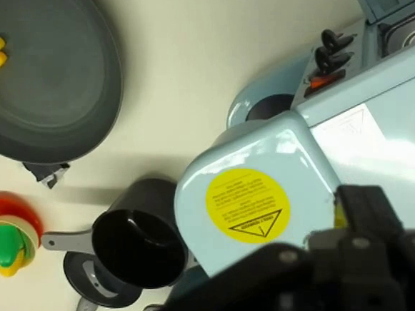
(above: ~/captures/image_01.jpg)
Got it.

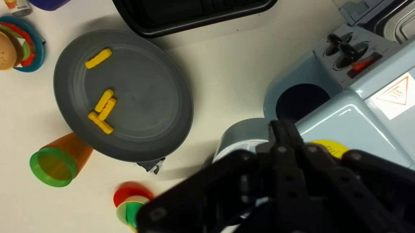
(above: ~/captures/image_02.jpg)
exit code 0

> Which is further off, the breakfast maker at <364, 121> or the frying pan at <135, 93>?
The frying pan.
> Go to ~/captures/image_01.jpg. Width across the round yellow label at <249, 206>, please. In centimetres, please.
Roughly 6 centimetres.
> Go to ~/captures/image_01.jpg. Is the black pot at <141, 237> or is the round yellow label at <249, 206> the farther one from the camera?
The black pot.
